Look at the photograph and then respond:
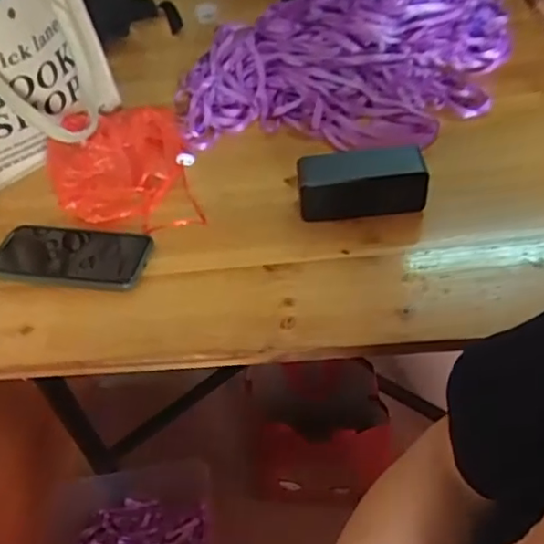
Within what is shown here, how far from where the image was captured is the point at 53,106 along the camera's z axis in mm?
715

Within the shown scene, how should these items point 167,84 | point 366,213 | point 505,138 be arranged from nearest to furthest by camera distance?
point 366,213 < point 505,138 < point 167,84

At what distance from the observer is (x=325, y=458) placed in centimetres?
90.6

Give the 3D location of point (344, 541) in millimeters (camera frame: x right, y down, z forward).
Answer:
(49, 183, 415)

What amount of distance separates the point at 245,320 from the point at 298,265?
0.273 ft

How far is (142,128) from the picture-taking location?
0.748 metres

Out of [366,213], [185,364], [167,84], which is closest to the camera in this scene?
[185,364]

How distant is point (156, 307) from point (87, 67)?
34.5 centimetres

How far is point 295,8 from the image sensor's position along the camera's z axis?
2.947 feet

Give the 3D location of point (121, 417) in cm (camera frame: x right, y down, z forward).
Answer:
(-26.7, 25.9, 106.9)

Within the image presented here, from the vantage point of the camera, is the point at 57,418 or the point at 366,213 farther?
the point at 57,418

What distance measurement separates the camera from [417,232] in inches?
24.57

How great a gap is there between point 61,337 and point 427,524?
14.15 inches

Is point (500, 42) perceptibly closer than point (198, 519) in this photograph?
Yes

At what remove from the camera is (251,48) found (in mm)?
821

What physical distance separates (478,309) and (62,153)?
1.582 feet

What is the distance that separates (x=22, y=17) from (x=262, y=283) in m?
0.376

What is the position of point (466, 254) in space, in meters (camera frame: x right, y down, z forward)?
(0.191, -0.018, 0.596)

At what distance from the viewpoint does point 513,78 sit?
811mm

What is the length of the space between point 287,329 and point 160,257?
165 mm

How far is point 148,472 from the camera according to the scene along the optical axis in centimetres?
111.8

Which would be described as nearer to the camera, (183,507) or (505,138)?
(505,138)

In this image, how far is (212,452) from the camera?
3.617 ft
